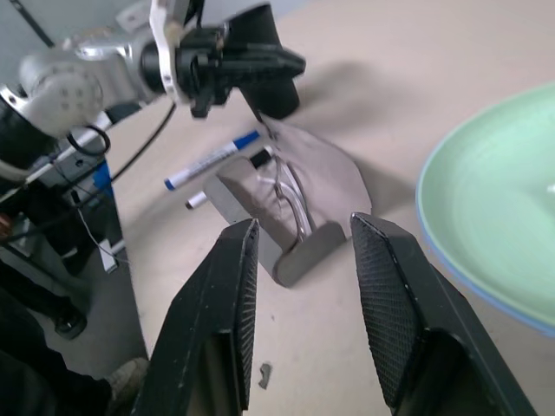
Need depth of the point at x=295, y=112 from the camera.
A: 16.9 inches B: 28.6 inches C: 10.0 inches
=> A
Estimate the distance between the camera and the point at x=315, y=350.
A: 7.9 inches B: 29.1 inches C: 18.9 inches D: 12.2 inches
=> A
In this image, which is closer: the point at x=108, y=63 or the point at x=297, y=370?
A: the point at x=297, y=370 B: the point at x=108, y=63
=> A
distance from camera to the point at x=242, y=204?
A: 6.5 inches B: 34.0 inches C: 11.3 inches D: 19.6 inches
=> C
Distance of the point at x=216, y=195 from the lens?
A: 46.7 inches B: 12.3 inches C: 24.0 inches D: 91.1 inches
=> B
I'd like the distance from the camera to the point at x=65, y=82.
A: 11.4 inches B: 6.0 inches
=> A
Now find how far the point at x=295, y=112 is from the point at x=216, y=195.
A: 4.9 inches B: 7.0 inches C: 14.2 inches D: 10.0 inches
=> B
